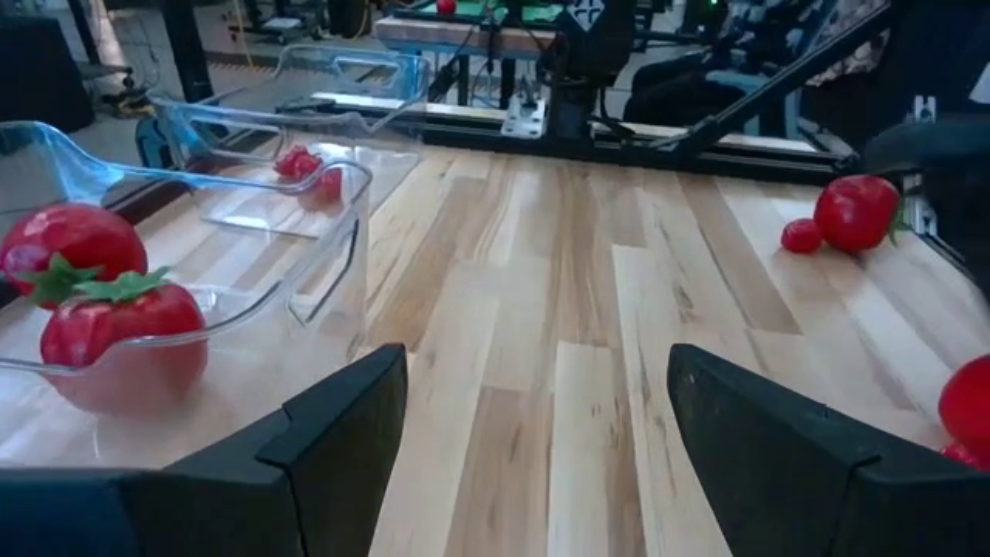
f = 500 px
can u tell if the tomato at pixel 70,245 is left or right of gripper
Reply in plain English.
It's left for the tomato at pixel 70,245.

Distance the end effector must still advance to come level with the tomato at pixel 70,245? Round it. Reply in plain English.
It's 0.18 metres.

